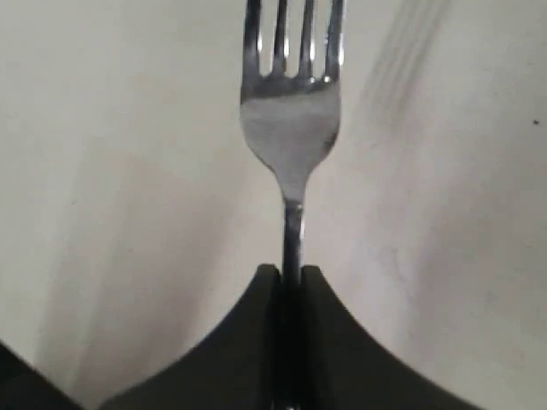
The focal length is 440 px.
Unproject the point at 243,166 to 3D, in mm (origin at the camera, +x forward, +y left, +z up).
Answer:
(223, 15, 20)

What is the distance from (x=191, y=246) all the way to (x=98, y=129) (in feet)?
0.302

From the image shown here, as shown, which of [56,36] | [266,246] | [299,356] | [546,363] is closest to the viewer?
[299,356]

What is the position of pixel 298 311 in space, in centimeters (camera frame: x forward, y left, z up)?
(10.0, -0.6, -2.4)

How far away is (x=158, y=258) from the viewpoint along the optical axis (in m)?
0.252

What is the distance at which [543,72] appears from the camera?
0.537 ft

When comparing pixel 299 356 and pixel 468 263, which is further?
pixel 468 263

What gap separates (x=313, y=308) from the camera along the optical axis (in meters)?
0.092

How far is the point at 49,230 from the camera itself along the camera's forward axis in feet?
0.947

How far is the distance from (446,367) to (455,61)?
128mm

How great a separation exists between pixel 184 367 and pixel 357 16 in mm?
171

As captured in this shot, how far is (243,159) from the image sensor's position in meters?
0.222

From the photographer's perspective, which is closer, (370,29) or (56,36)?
(370,29)

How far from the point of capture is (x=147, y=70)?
243 millimetres

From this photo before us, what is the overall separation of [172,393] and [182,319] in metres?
0.197

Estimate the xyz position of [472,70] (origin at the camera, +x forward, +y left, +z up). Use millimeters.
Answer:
(174, -79, 54)

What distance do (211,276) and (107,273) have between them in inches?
2.94

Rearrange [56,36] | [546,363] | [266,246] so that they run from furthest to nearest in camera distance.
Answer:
[56,36] > [266,246] > [546,363]

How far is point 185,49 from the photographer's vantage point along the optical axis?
0.759ft

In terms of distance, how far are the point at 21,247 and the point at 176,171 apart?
14.1 cm

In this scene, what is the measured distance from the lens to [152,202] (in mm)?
250

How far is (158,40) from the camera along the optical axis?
9.38 inches

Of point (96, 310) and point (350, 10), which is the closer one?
point (350, 10)
